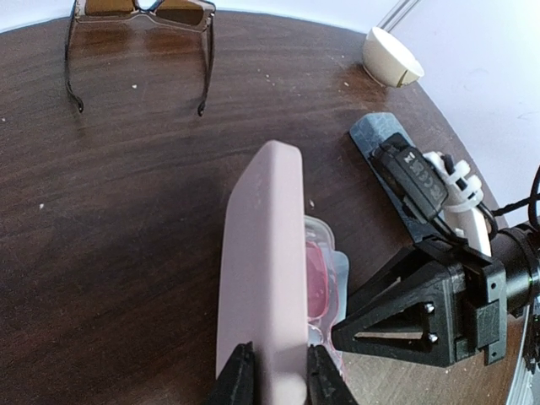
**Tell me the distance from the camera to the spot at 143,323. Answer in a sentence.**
Seen from the camera, the spot at 143,323 lies at a depth of 13.8 centimetres.

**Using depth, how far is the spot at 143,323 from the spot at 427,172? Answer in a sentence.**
Taking depth into account, the spot at 143,323 and the spot at 427,172 are 18.0 centimetres apart.

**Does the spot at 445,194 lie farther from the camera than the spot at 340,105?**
no

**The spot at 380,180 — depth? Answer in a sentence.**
The distance from the camera to the spot at 380,180 is 29.4 centimetres.

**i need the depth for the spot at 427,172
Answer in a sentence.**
Along the camera's viewing axis, the spot at 427,172 is 14.4 centimetres out.

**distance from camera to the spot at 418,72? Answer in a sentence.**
As far as I can tell, the spot at 418,72 is 38.5 centimetres from the camera.

